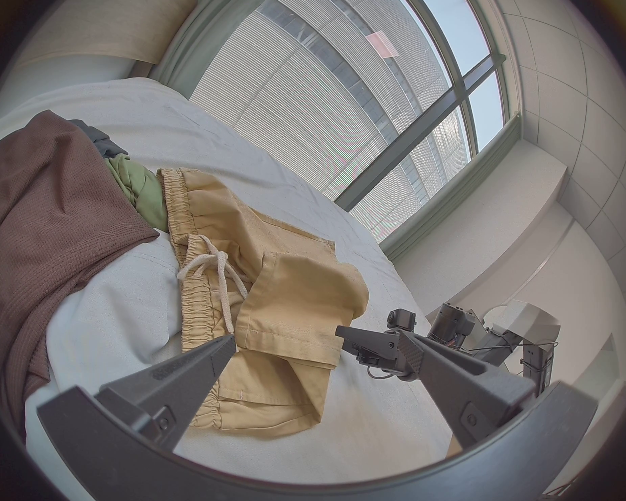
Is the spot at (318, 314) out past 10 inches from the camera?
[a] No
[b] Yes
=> [a] No
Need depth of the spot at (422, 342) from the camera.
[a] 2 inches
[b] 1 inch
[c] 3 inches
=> [c] 3 inches
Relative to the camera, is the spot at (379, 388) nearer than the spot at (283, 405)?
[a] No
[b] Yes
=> [a] No
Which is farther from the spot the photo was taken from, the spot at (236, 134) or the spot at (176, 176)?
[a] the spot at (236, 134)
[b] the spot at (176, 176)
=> [a] the spot at (236, 134)
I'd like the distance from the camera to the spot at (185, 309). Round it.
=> 5 inches
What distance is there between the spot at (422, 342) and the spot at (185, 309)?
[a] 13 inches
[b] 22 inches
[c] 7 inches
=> [c] 7 inches
